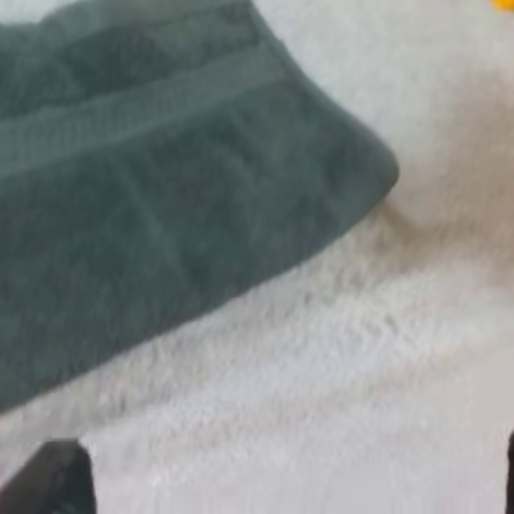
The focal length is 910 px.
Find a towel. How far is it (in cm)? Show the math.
Location: (0, 205)
Edge pixels: (10, 26), (145, 339)
Size in pixels = √((145 − 10)² + (339 − 26)²) = 341 px
Real size ≈ 13.5 cm
Depth = focal length × real size / size in pixels = 910 × 13.5 / 341 = 36.0 cm
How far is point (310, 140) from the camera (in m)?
0.440
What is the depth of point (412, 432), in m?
0.406
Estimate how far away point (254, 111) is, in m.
0.427
